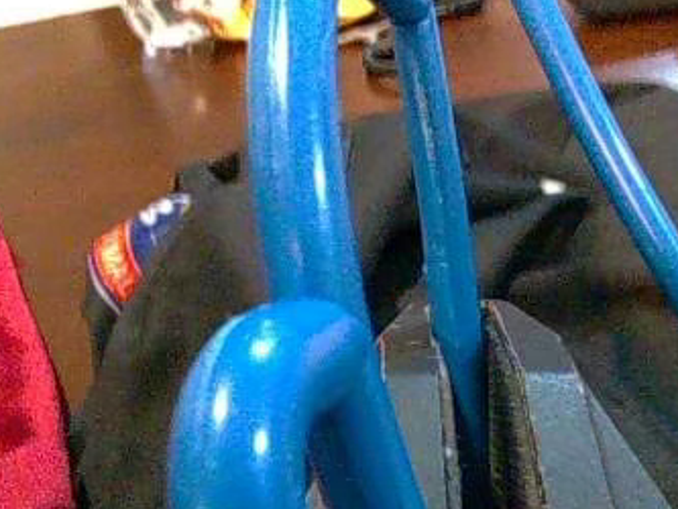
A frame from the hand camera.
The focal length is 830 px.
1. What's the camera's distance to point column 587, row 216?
9.0 inches
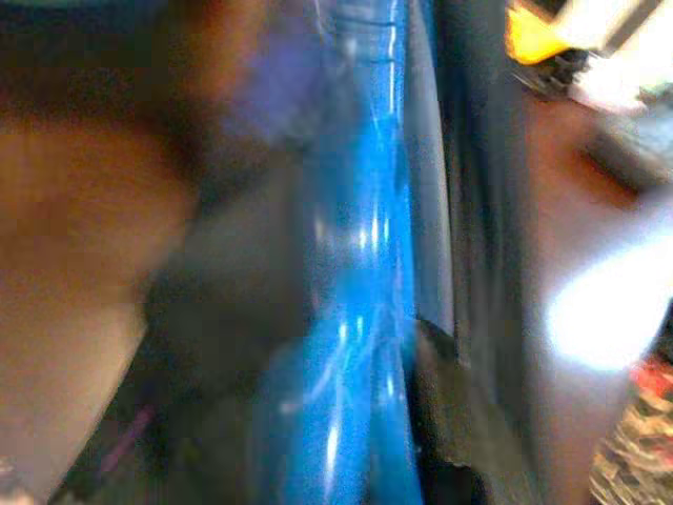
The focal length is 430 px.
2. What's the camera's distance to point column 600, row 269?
13.2 inches
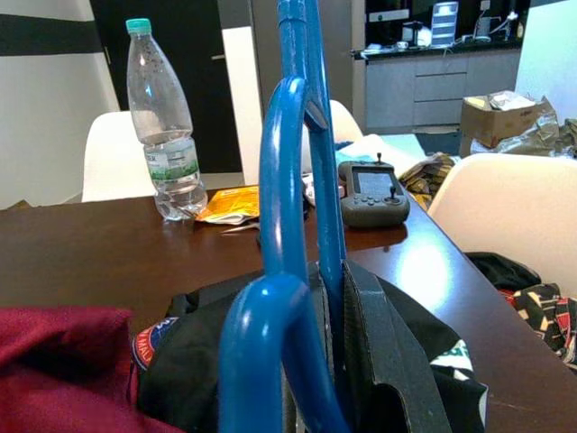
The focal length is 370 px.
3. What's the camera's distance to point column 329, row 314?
3.7 inches
